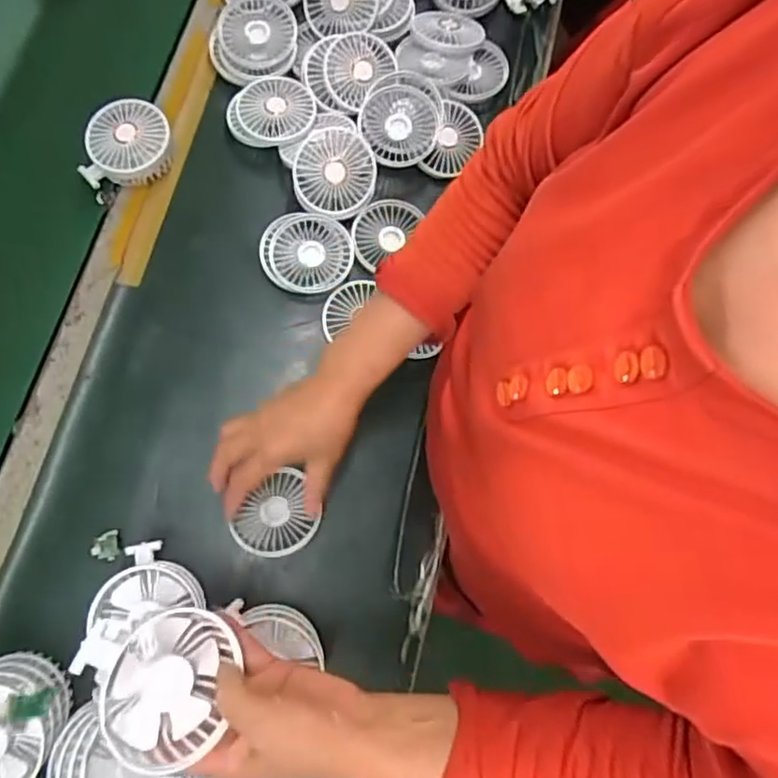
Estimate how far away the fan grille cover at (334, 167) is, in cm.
64.4
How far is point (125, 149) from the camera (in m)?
0.62
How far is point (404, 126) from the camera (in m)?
0.65
